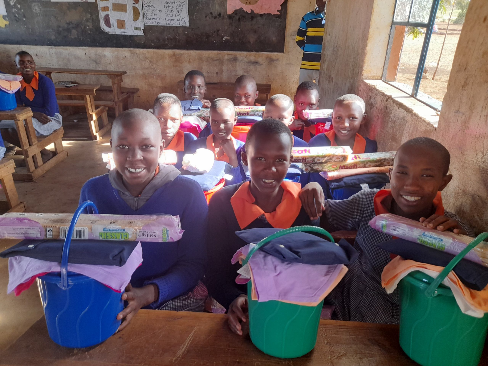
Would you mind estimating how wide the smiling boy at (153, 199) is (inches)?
12.3
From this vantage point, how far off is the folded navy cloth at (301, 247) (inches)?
35.4
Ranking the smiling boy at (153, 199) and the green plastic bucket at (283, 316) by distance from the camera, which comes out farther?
smiling boy
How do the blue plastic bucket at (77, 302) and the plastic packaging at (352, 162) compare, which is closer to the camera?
blue plastic bucket
